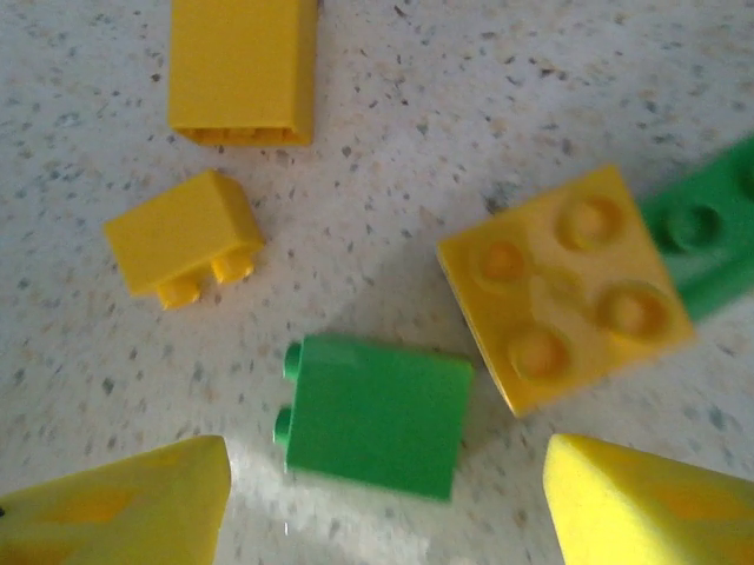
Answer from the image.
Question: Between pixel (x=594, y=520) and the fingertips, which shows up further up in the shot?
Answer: The fingertips.

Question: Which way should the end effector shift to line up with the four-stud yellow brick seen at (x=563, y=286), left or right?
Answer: Right.

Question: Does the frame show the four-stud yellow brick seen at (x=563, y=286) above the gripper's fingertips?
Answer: Yes.

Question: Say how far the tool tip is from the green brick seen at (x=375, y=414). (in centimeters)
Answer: 1.1 cm.

